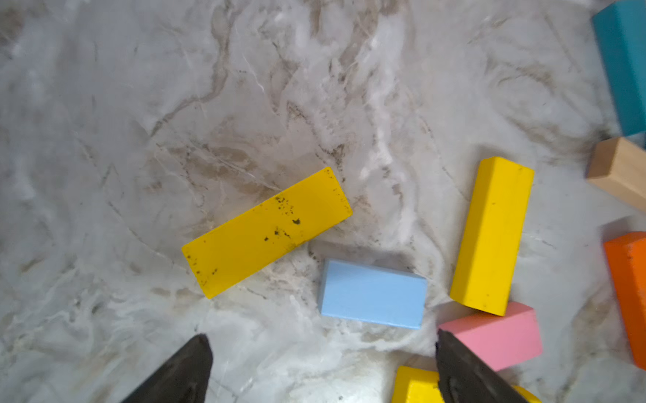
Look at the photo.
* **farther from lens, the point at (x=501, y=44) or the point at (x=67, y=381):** The point at (x=501, y=44)
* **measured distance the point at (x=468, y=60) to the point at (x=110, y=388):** 29.4 centimetres
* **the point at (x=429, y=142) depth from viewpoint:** 17.0 centimetres
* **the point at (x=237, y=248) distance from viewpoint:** 13.4 centimetres
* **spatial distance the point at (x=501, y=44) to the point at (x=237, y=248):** 22.7 centimetres
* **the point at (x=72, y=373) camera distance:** 13.1 centimetres
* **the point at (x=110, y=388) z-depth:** 13.3 centimetres
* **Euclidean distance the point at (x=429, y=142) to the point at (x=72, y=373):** 24.6 centimetres
